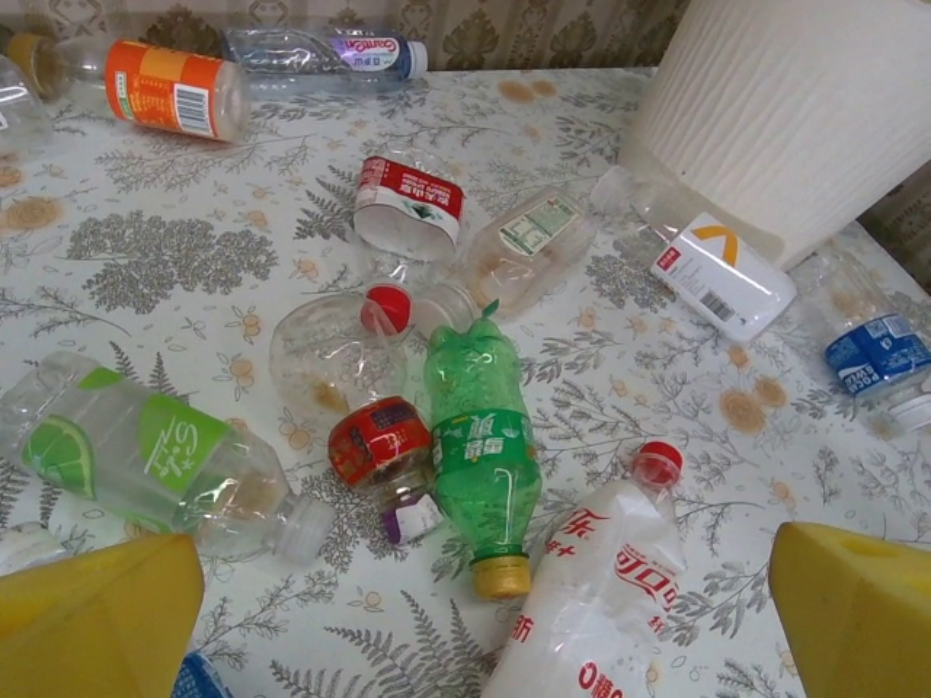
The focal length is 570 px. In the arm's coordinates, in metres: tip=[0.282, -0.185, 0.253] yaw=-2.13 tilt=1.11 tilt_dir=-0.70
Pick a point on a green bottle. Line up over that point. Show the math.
Green bottle: at (480, 438)
Spot straight below the gripper: (353, 695)
Error right in the image ≈ 0.050 m
Error up in the image ≈ 0.116 m
Image right, in the arm's axes = (cos(yaw), sin(yaw)) = (cos(-2.13), sin(-2.13)) = (-0.531, -0.848)
Image up, in the arm's axes = (-sin(yaw), cos(yaw)) = (0.848, -0.531)
Move = error right × image right + error up × image up = 0.050 × (-0.531, -0.848) + 0.116 × (0.848, -0.531) = (0.072, -0.104) m
Target = tip + move = (0.282, -0.185) + (0.072, -0.104) = (0.354, -0.289) m
Distance to move = √(0.072² + (-0.104)²) = 0.126 m
Lined up before moving (within 0.02 m)? 0.126 ≥ 0.02, so no
